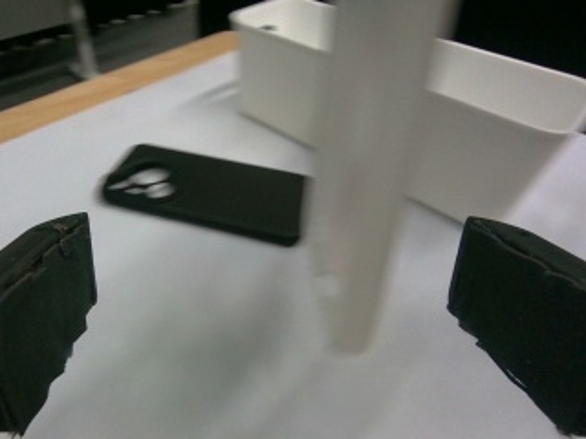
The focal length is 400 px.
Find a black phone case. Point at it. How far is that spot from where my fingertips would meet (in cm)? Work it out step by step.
Where the fingertips would meet: at (270, 246), depth: about 11.4 cm
Black phone case: at (240, 198), depth: about 31.0 cm
Forward = object depth - fingertip depth = 31.0 - 11.4 = 19.6 cm
Right of the fingertips: about -0.6 cm
Down from the fingertips: about -2.4 cm
Total distance = sqrt(forward^2 + right^2 + down^2) = sqrt(19.6^2 + (-0.6)^2 + (-2.4)^2) = 19.8 cm
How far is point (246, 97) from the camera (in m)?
0.396
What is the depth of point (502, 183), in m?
0.270
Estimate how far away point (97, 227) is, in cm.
29.7
